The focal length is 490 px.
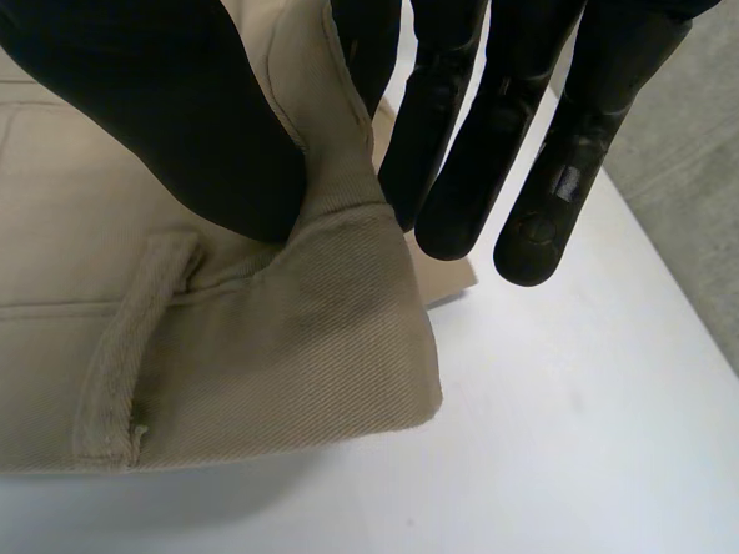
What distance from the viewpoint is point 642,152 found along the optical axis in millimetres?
619

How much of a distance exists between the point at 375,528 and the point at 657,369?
0.349 meters

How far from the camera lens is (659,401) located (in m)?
0.412

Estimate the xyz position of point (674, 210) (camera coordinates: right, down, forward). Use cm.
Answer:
(37.6, -8.2, 59.5)

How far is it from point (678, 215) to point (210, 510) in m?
0.623

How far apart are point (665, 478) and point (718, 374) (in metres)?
0.238

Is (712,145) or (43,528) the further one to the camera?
(712,145)

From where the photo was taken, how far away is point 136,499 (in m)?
0.163

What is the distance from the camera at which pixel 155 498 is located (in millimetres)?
166

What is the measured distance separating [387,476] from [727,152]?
22.36 inches

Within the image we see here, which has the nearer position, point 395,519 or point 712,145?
point 395,519

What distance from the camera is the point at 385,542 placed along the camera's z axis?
20.5 centimetres

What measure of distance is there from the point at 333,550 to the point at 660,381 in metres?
0.366

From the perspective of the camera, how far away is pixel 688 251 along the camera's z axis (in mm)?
586

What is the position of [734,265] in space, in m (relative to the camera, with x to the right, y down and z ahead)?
(0.418, -0.014, 0.553)

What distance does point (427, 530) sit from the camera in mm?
220

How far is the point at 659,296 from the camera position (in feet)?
1.764

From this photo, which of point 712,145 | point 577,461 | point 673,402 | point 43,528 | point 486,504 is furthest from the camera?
point 712,145

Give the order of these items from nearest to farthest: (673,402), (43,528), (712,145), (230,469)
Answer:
(43,528) < (230,469) < (673,402) < (712,145)

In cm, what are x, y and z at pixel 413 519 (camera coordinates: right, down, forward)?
(2.0, 10.8, 21.9)

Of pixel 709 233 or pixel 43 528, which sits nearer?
pixel 43 528

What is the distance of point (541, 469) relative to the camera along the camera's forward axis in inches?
11.17

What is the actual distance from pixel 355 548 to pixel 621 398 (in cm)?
27.0
